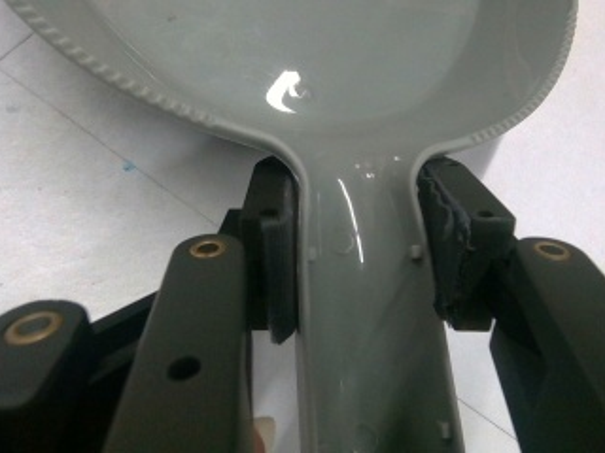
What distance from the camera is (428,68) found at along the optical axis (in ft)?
0.457

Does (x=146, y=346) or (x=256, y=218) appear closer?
(x=146, y=346)

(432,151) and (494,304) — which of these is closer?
(494,304)

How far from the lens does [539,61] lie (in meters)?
0.118

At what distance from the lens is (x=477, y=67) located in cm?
13.4

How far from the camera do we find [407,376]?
8.2 centimetres

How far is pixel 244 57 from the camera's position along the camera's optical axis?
121 mm

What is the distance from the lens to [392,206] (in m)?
0.096

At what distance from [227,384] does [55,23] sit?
0.077m

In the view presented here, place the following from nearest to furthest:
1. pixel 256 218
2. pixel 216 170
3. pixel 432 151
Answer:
pixel 256 218 < pixel 432 151 < pixel 216 170

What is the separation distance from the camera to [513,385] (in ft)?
0.238

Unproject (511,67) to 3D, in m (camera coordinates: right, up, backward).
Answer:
(0.066, 0.050, -0.124)

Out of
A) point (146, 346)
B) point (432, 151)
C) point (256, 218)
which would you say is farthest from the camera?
point (432, 151)

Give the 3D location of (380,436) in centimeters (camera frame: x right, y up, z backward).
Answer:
(1.5, -4.0, -7.7)

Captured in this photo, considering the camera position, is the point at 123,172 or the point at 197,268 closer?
the point at 197,268

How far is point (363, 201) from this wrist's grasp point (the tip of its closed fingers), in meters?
0.012

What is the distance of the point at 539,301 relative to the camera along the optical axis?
0.209ft

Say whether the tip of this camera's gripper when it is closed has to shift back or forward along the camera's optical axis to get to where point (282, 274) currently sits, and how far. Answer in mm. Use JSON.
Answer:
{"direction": "back", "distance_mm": 23}

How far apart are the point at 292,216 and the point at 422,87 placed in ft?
0.258

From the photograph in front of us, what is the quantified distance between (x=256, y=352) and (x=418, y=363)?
0.049m

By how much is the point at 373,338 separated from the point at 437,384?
1.5 centimetres

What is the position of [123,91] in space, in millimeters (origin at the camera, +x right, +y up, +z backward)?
(-35, 27, -83)

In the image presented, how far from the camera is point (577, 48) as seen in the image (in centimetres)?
17.0

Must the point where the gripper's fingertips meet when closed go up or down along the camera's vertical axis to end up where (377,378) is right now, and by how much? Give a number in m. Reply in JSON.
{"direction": "down", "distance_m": 0.035}

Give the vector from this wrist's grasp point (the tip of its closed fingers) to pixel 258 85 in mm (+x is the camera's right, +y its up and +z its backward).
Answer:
(-25, 36, -13)

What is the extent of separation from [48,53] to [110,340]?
0.295 feet
